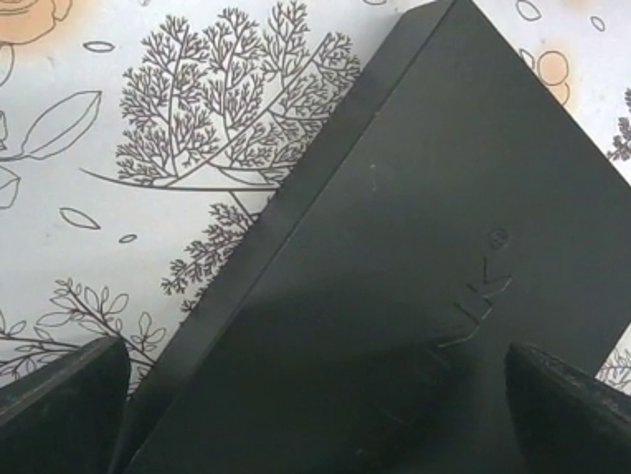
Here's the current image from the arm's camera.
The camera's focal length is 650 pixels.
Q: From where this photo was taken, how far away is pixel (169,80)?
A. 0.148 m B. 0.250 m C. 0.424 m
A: A.
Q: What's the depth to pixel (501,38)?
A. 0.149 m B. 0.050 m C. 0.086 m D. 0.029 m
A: A.
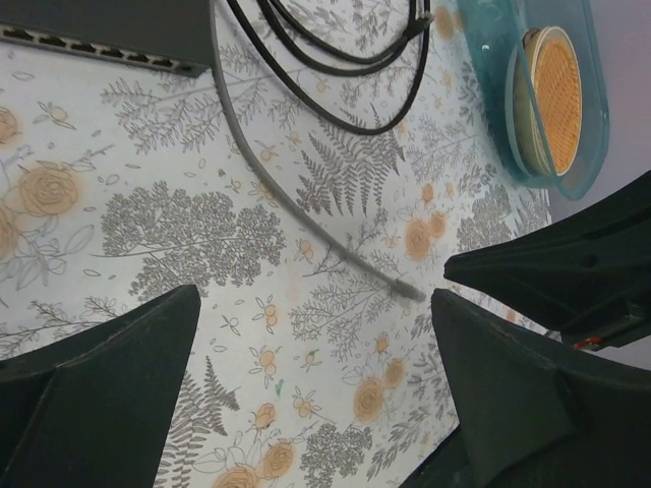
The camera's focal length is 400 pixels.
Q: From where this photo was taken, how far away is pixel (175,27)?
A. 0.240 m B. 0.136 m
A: A.
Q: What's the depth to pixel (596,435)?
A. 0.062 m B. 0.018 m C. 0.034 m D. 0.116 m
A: A.
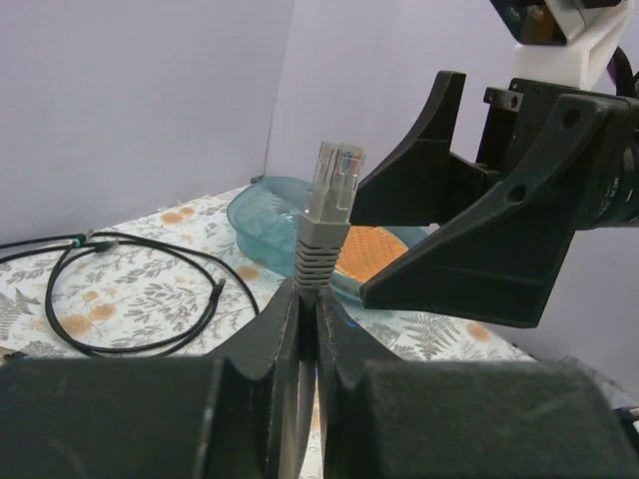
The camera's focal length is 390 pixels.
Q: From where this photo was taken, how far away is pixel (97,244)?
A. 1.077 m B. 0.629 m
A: B.
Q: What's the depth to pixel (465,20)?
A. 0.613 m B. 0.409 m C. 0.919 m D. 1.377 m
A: A.
